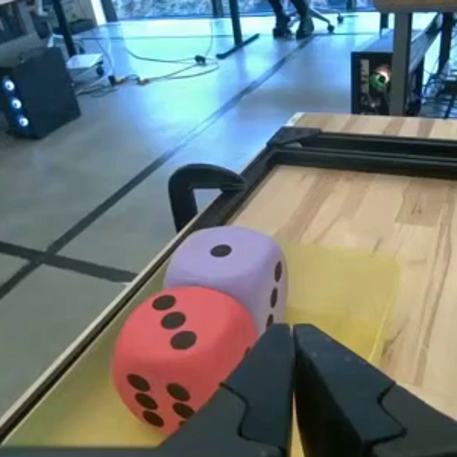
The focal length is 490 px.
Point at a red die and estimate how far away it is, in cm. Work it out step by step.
Pixel: (189, 336)
Opposite edges: (128, 405), (222, 293)
Span in pixels = √((222 − 128)² + (405 − 293)²) = 146 px
True span ≈ 9.8 cm
Depth = focal length × true span ÷ span in pixels = 490 × 9.8 ÷ 146 = 32.9 cm
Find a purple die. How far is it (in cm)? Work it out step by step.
Pixel: (228, 258)
Opposite edges: (181, 244), (286, 296)
Span in pixels = √((286 − 181)² + (296 − 244)²) = 117 px
True span ≈ 9.4 cm
Depth = focal length × true span ÷ span in pixels = 490 × 9.4 ÷ 117 = 39.4 cm
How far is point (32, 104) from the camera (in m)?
3.357
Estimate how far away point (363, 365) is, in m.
0.083
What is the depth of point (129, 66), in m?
4.550
